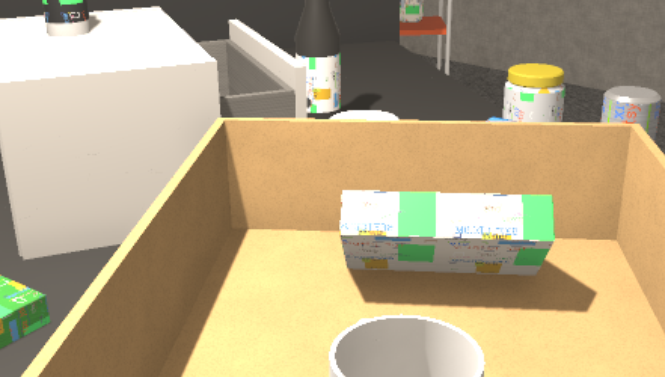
The Euclidean distance from the bottle seen at (318, 44) to pixel (321, 110) measures 0.089 m.
The distance from the camera to pixel (386, 174) comes out to 0.793 m.
Comparing how far pixel (45, 98) and the bottle seen at (318, 44) are from the camera, the farther is the bottle seen at (318, 44).
